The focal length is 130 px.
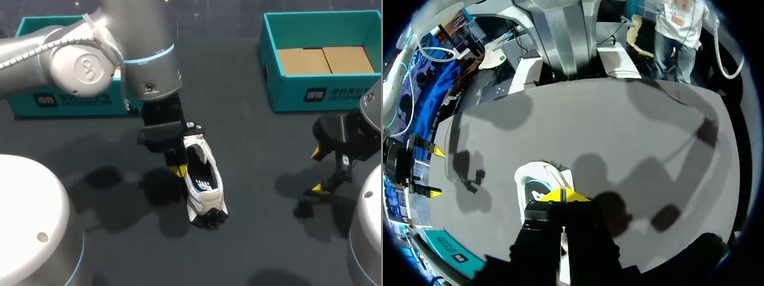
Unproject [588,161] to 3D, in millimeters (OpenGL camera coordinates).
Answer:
(40, -40, -268)

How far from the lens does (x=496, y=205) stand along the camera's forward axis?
0.27m

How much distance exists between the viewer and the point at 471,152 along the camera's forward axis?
0.34m

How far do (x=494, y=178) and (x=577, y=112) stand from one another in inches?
11.37

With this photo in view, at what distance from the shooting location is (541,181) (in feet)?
0.55

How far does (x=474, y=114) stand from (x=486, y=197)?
1.095ft

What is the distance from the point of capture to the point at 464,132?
0.38m

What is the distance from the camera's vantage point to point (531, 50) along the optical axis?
2.648 feet

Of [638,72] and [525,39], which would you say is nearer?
[638,72]

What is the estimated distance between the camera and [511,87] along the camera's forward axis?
0.72 m

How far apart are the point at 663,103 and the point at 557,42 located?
502 millimetres

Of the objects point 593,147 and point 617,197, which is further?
point 593,147

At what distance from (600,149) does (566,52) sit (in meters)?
0.51

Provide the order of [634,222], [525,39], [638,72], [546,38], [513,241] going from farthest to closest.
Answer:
[525,39] > [638,72] > [546,38] > [513,241] > [634,222]

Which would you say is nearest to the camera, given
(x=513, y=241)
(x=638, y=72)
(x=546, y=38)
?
(x=513, y=241)

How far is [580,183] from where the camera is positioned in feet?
0.84

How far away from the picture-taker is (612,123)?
0.29 m

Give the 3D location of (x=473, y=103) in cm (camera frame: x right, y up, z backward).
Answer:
(-164.6, 67.5, -163.5)

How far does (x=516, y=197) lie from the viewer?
0.878 feet

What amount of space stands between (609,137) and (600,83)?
17.0 cm

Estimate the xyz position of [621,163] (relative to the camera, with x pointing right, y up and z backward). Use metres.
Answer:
(0.112, -0.045, -0.253)

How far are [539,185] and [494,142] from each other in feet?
0.82

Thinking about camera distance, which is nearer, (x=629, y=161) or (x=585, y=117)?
(x=629, y=161)
